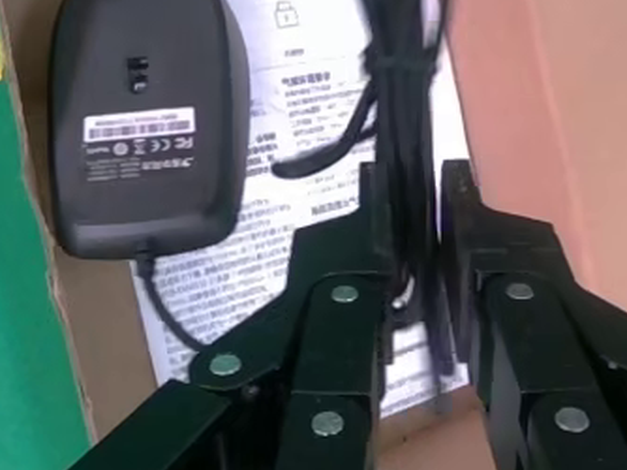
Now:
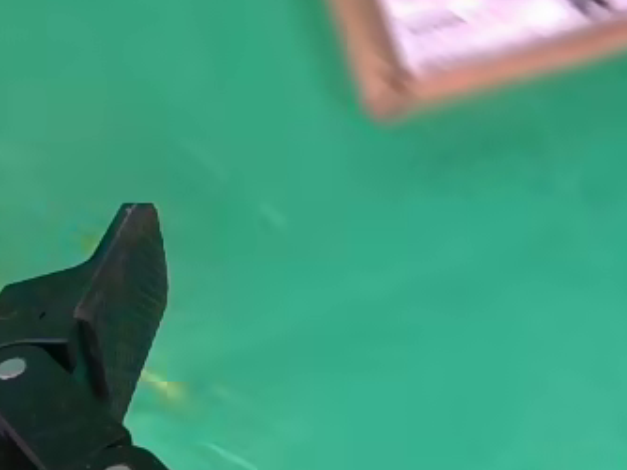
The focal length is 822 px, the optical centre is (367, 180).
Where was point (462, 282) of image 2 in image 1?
out of view
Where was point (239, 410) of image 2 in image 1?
out of view
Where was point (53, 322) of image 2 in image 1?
on the gripper
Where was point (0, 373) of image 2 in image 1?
on the gripper
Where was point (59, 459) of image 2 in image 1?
on the gripper
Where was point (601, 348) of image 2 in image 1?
out of view
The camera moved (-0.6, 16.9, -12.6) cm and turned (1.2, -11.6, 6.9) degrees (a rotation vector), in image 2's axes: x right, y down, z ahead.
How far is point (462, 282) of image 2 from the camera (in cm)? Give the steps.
In image 1: out of view, so can't triangulate
Depth by eye ≈ 40.5 cm
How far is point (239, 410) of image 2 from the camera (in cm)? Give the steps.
In image 1: out of view, so can't triangulate
Depth by eye ≈ 36.8 cm
